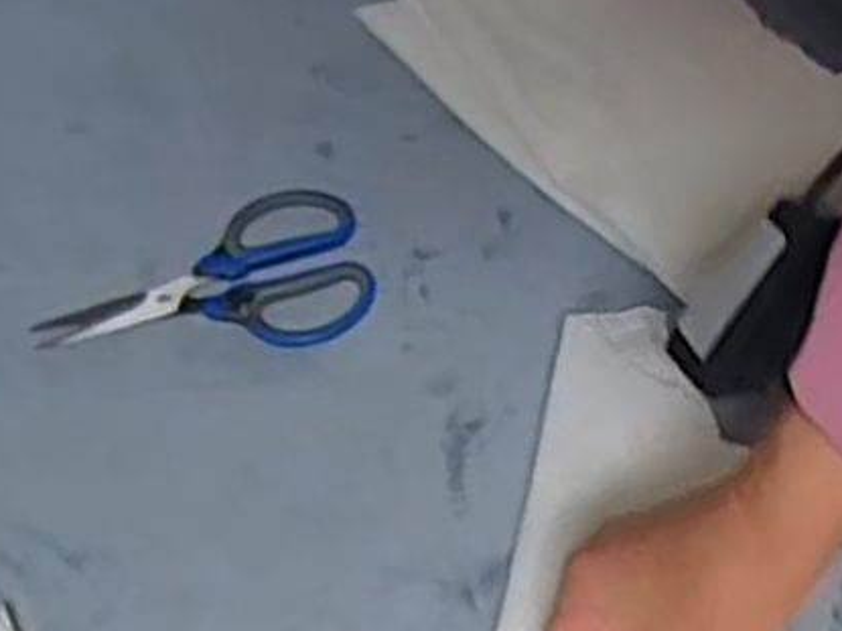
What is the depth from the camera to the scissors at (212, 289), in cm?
64.4
